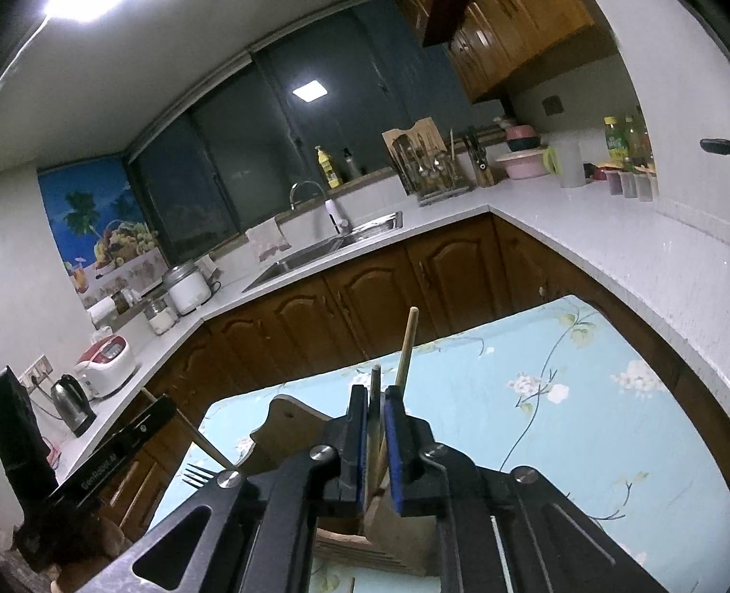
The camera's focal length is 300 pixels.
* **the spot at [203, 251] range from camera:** 2.0 meters
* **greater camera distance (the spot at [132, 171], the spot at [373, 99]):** the spot at [132, 171]
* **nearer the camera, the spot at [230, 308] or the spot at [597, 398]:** the spot at [597, 398]
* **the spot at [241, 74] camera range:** 1.5 meters
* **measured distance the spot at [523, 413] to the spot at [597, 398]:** 0.1 meters
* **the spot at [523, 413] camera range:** 0.3 meters
